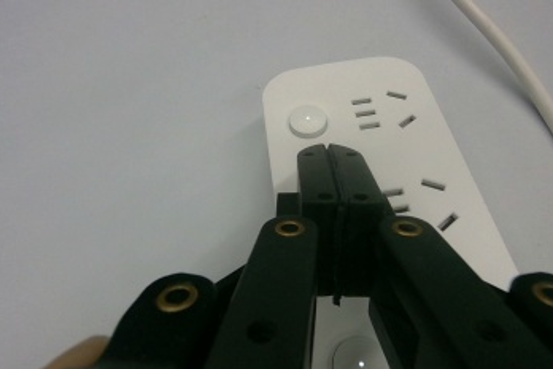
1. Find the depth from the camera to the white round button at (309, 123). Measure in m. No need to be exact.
0.13 m
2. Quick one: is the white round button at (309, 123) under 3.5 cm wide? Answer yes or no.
yes
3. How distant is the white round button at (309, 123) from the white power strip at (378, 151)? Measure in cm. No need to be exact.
3 cm
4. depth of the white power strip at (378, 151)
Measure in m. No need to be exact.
0.13 m
